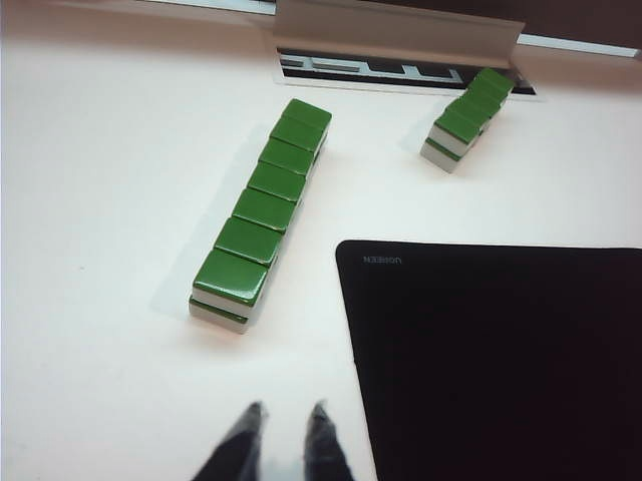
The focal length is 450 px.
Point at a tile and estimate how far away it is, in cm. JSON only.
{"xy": [255, 243], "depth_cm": 33.3}
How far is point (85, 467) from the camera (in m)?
0.264
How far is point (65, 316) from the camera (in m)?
0.314
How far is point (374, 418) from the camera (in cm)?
31.7
